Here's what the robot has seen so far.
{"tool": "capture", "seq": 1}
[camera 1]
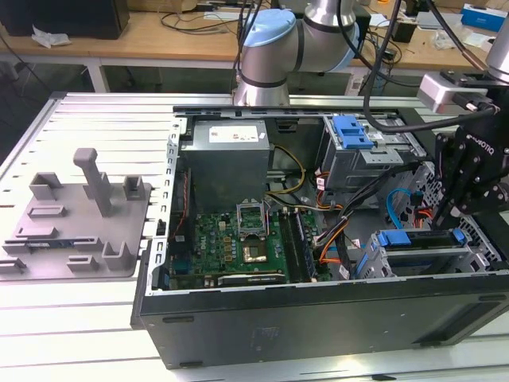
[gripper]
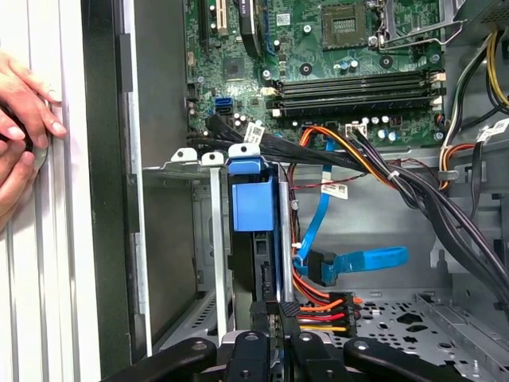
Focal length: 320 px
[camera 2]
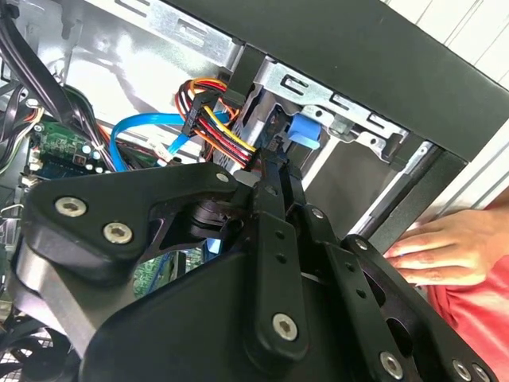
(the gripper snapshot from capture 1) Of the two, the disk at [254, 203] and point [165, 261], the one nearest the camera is the disk at [254, 203].
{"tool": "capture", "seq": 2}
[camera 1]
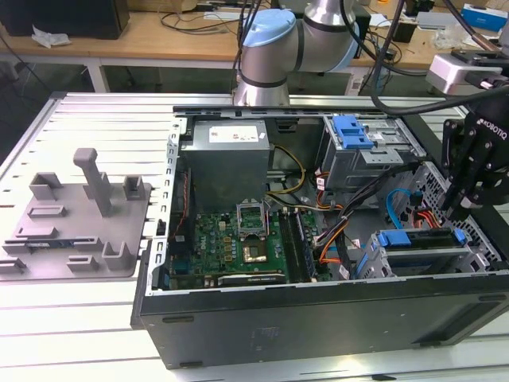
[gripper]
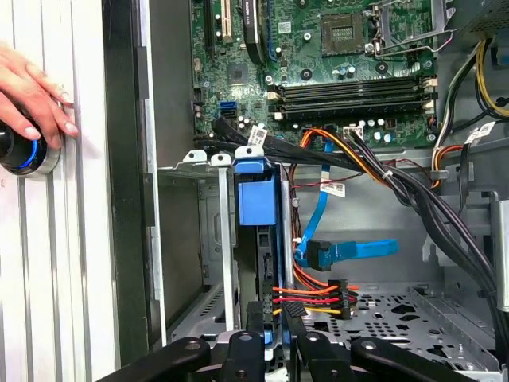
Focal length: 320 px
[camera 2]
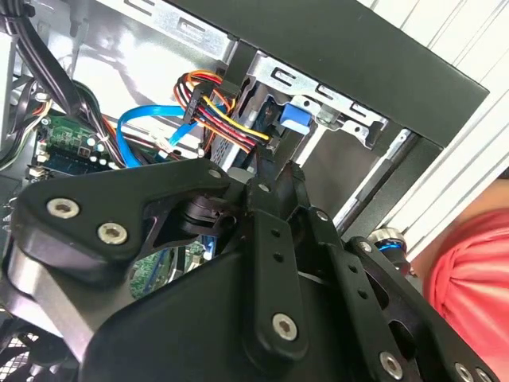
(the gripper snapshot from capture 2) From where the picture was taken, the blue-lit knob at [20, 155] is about 0.338 m away.
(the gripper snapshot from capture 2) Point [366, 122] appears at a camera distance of 0.314 m.
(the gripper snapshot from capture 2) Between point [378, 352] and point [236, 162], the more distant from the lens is point [236, 162].
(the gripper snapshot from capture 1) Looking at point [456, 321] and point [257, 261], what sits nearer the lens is point [257, 261].
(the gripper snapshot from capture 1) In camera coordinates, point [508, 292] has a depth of 0.180 m.
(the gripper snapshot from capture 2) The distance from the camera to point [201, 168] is 0.210 m.
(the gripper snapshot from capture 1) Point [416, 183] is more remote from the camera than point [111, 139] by 0.073 m.
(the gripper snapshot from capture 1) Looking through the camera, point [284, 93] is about 0.301 m away.
